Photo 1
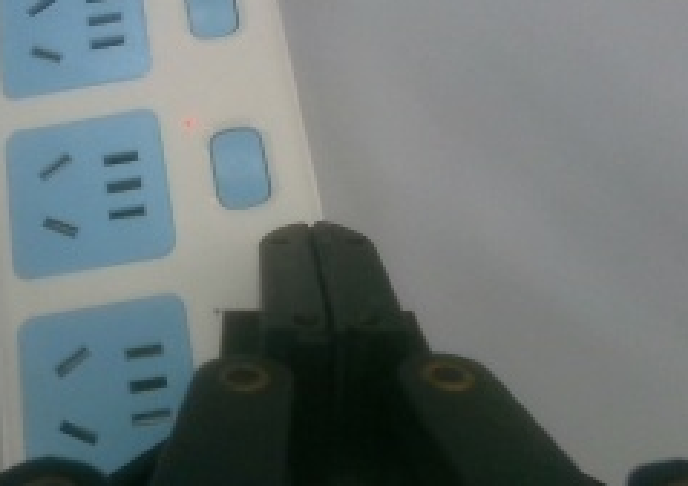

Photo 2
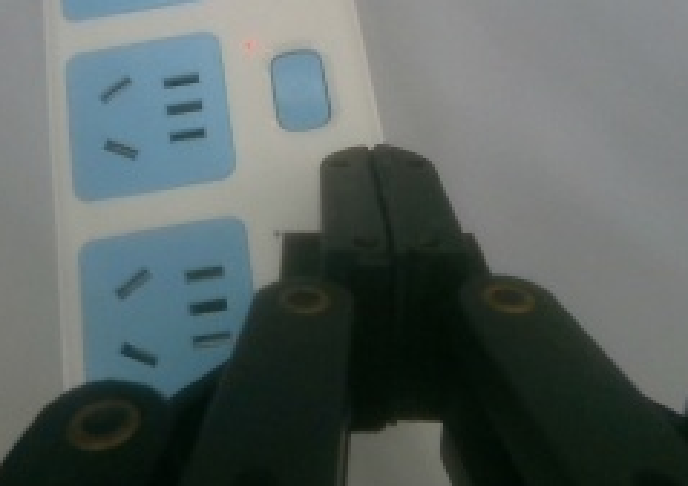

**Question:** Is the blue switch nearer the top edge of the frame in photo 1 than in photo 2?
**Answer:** no

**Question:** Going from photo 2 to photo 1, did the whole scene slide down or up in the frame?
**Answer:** down

